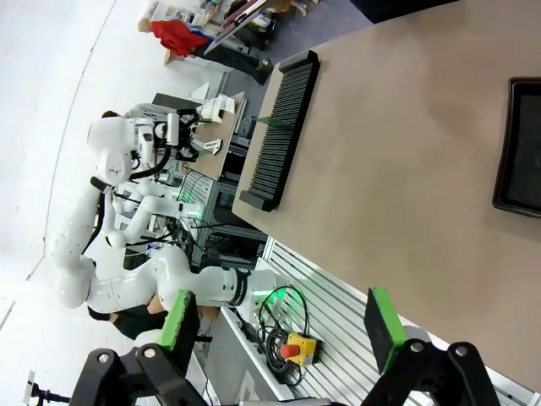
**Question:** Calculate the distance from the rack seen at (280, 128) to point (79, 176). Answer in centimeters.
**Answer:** Roughly 483.4 centimeters.

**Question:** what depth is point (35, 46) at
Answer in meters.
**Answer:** Roughly 3.386 meters.

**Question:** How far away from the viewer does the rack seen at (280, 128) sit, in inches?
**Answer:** Roughly 35.1 inches.

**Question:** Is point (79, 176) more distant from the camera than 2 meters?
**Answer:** Yes.

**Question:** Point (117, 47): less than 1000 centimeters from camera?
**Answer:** Yes.

